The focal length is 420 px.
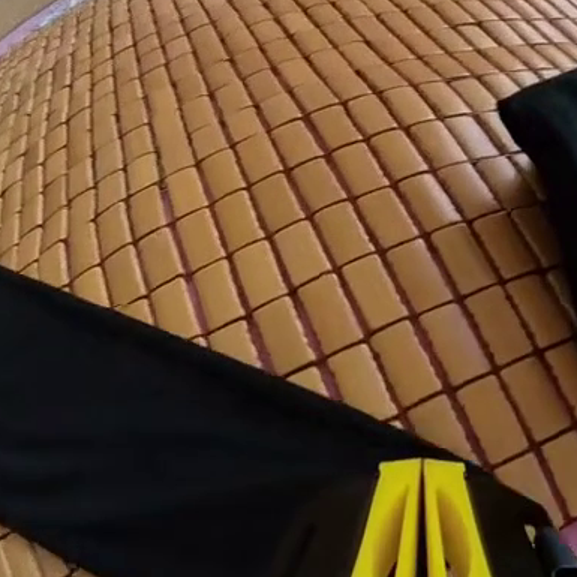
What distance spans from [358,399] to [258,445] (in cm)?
5.2

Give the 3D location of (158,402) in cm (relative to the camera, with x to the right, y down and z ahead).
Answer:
(-6.8, 5.3, 21.3)

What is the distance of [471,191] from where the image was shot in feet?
0.76

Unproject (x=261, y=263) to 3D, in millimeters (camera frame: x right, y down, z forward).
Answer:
(-15, -14, 240)

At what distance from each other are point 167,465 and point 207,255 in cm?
11.6

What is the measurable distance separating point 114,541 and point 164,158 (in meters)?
0.24

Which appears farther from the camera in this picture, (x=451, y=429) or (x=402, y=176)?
(x=402, y=176)

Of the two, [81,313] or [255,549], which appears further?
[81,313]

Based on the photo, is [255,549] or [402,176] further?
[402,176]

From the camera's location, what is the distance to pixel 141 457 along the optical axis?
0.661 feet

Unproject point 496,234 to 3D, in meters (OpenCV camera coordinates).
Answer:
(0.108, -0.035, 0.215)

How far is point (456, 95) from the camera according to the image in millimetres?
276

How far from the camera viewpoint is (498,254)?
0.21m

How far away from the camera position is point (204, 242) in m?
0.26

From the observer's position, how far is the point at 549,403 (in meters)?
0.17

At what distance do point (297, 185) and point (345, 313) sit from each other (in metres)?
0.09

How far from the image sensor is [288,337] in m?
0.21

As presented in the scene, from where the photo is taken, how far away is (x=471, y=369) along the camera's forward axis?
0.605 ft

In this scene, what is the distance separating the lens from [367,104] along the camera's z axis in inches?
11.12

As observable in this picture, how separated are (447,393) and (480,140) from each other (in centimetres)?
16.6

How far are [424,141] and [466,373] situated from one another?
150 millimetres
